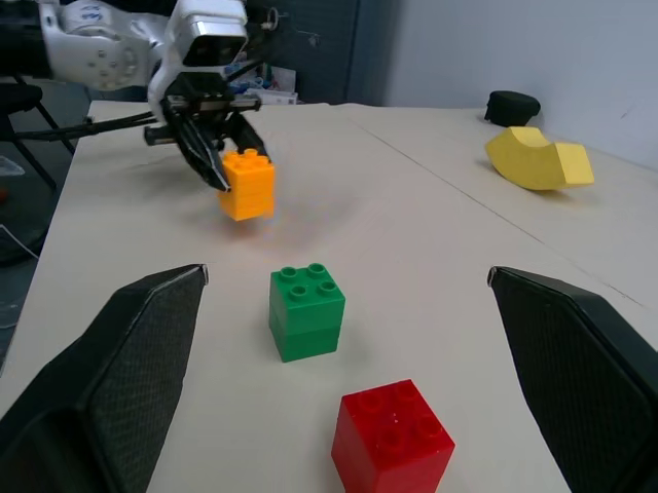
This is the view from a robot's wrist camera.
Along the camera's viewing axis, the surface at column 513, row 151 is 50 cm out.
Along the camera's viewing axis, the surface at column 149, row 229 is 31 cm out.
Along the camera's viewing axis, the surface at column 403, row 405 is 15 cm out.
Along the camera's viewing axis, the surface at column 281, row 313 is 21 cm out.
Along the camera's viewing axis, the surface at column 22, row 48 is 30 cm out.
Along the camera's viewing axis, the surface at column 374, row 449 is 14 cm out.
